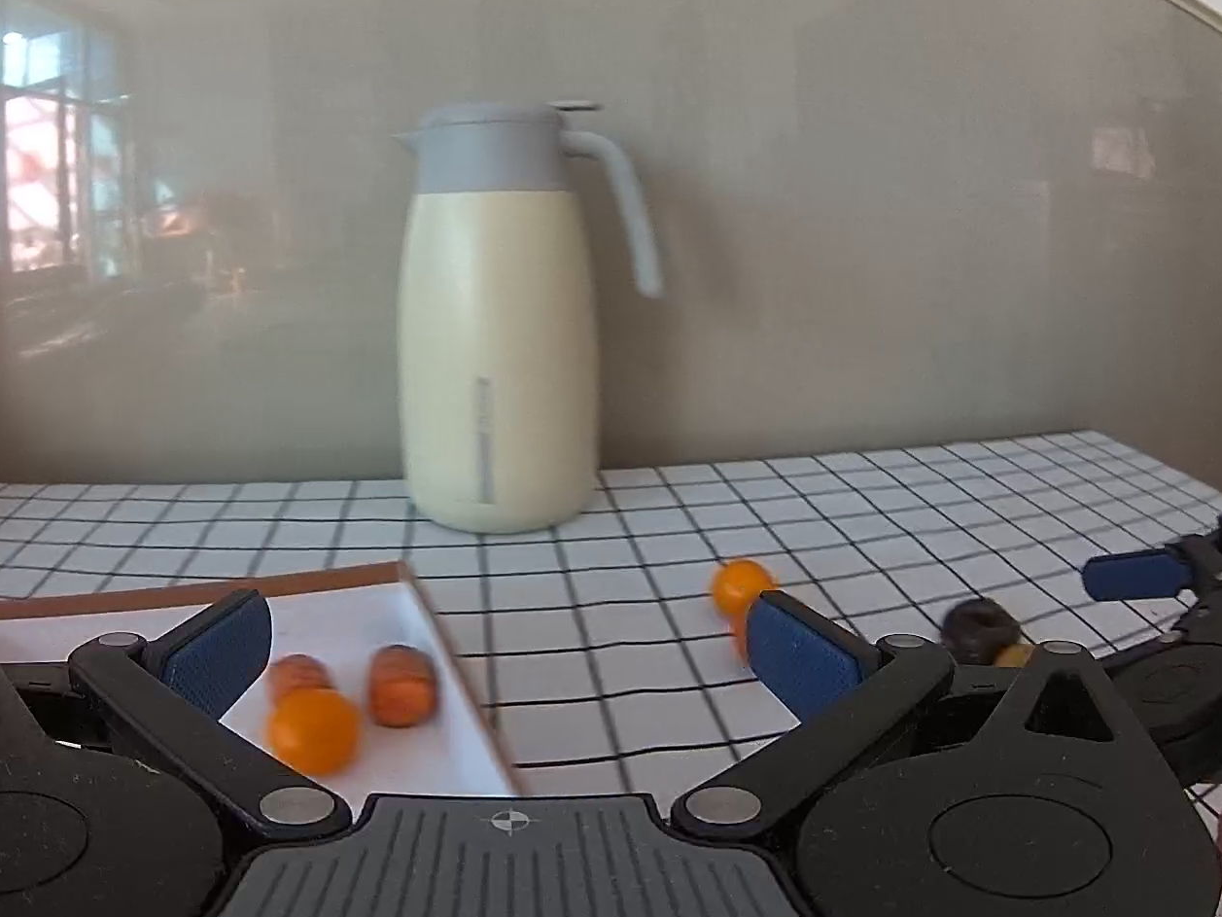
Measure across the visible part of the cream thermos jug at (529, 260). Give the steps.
Physical size ≈ 26.7 cm
Opposite edges: (528, 528), (531, 105)
Size in pixels = √((531 - 528)² + (528 - 105)²) = 423 px
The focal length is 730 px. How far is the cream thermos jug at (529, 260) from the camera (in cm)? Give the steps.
Depth = focal length · physical size / size in pixels = 730 · 26.7 / 423 = 46.1 cm
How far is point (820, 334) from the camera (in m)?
0.598
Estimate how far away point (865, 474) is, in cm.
55.0
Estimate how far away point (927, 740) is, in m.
0.078
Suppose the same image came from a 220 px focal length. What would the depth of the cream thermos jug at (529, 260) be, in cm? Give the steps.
Depth = focal length · physical size / size in pixels = 220 · 26.7 / 423 = 13.9 cm
